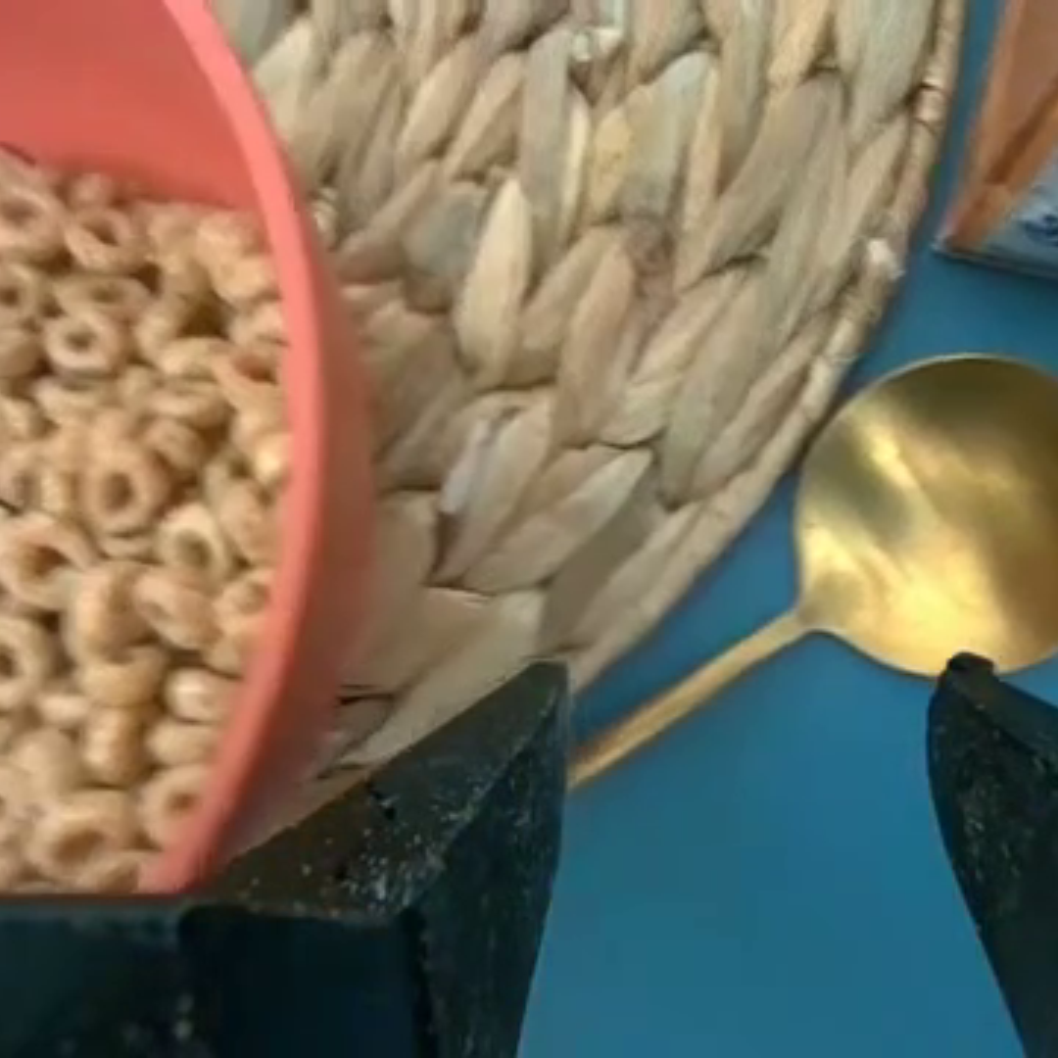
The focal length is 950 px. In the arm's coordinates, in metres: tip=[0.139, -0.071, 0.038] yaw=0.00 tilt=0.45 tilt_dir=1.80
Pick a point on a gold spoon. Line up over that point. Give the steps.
Gold spoon: pixel (956, 551)
Where the gripper would land: (746, 670)
Gap right in the picture ≈ 0.034 m
Gap up in the picture ≈ 0.019 m
Picture right, in the arm's axes = (cos(yaw), sin(yaw)) = (cos(0.00), sin(0.00)) = (1.000, 0.000)
Picture up, in the arm's axes = (-sin(yaw), cos(yaw)) = (0.000, 1.000)
Move = gap right × picture right + gap up × picture up = 0.034 × (1.000, 0.000) + 0.019 × (0.000, 1.000) = (0.034, 0.019) m
New position = tip + move = (0.139, -0.071) + (0.034, 0.019) = (0.173, -0.052) m
Distance to move = √(0.034² + 0.019²) = 0.039 m
Already lined up (within 0.02 m)? 0.039 ≥ 0.02, so no
